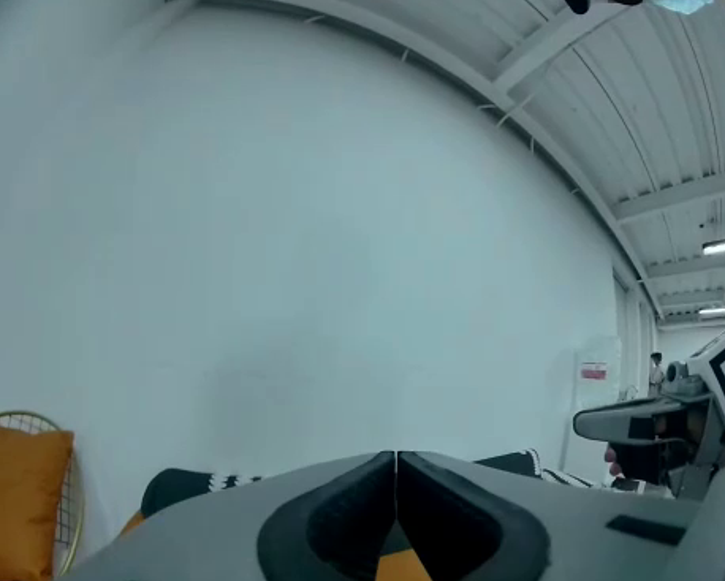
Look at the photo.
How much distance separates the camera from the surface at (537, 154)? 1506 mm
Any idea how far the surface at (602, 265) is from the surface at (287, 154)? 2619 mm
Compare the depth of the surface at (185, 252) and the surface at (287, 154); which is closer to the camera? the surface at (185, 252)
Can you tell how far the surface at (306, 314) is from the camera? 695 mm
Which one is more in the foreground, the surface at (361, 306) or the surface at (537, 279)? the surface at (361, 306)
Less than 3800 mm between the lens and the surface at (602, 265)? yes
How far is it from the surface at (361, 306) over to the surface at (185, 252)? 541 mm
